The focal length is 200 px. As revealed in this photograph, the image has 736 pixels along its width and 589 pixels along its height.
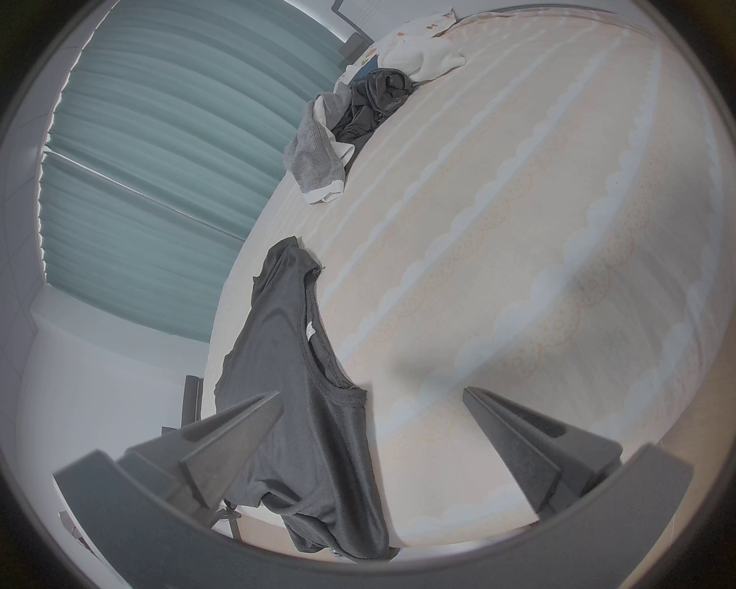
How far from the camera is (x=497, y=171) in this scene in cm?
12.2

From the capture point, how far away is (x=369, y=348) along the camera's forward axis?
15.9cm

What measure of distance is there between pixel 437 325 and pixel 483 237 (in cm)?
6.7

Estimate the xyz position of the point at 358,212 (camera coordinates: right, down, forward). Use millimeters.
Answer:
(-11, -106, 244)

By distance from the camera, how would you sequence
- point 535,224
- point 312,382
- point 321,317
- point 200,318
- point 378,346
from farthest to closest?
point 200,318 → point 321,317 → point 312,382 → point 378,346 → point 535,224

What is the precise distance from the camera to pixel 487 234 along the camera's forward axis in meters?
0.12

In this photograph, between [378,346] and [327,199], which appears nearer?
[378,346]

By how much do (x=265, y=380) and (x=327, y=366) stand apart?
0.16 m

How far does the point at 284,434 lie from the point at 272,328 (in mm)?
163

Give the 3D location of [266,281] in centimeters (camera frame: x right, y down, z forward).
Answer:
(-20.3, -2.8, 37.5)

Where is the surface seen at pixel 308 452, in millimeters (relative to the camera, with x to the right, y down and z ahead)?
(-58, 155, 159)

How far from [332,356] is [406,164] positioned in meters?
0.23

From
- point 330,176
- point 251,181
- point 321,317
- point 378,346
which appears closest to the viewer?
point 378,346

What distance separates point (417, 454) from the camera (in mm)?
101

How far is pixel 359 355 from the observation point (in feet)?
0.54

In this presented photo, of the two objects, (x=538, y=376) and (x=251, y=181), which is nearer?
(x=538, y=376)

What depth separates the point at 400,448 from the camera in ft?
0.36

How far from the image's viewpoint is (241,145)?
104.3 cm

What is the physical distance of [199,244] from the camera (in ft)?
4.55

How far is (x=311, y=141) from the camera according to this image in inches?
10.90

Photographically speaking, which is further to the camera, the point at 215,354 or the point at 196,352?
the point at 196,352

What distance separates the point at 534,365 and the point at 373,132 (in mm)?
432

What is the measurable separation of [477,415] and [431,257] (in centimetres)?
10.9
